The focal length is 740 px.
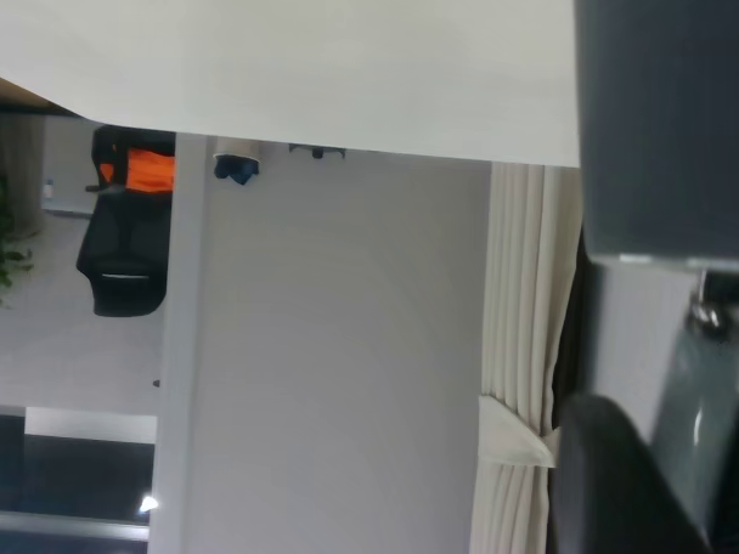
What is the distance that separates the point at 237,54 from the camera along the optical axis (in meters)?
0.378

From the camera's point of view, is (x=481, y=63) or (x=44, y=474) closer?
(x=481, y=63)

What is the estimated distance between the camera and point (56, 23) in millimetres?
352

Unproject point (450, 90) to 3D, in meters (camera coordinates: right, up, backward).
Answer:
(0.044, 0.103, -0.410)

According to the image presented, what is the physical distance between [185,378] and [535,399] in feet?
2.434

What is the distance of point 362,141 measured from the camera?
23.84 inches

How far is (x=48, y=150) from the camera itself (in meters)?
4.388

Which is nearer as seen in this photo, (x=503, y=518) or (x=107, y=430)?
(x=503, y=518)

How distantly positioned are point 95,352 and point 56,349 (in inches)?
9.49

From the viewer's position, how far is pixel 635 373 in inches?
39.90

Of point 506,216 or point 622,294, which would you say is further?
point 506,216

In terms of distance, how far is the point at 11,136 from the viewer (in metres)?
4.396

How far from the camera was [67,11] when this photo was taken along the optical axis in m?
0.331

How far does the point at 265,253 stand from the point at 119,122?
0.942 metres

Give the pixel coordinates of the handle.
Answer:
(694, 406)

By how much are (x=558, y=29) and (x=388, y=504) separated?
1412 mm

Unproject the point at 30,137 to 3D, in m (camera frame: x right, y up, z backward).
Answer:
(-1.974, 0.814, -4.399)

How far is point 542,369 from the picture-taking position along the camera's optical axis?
4.017 ft
